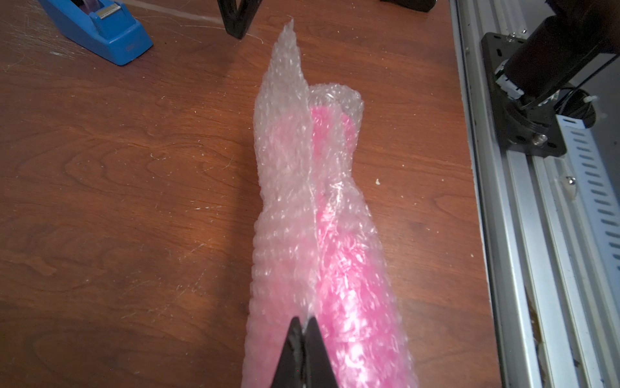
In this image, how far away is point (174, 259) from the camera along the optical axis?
0.575 feet

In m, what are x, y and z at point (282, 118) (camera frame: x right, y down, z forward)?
(-0.013, -0.041, 0.119)

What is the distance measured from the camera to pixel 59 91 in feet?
0.76

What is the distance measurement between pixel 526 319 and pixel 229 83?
35.6cm

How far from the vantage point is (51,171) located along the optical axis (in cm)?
19.7

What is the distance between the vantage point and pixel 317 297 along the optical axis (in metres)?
0.08

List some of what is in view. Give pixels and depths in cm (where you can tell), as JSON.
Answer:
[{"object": "hot pink plastic goblet", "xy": [348, 286], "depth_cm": 9.5}, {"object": "clear bubble wrap", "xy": [284, 201]}]

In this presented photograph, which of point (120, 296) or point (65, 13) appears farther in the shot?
point (65, 13)

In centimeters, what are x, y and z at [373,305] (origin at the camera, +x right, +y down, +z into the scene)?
(3.0, 4.4, 9.5)

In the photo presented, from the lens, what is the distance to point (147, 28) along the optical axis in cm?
27.7

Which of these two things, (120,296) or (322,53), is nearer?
(120,296)

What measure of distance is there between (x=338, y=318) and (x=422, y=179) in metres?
0.18

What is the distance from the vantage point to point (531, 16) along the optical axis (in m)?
0.33

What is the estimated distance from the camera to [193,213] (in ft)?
0.62

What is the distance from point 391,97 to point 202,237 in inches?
9.90

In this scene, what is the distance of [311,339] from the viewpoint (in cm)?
7.8

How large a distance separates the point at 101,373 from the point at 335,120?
22.0 centimetres

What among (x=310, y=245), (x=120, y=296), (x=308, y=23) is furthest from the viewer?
(x=308, y=23)
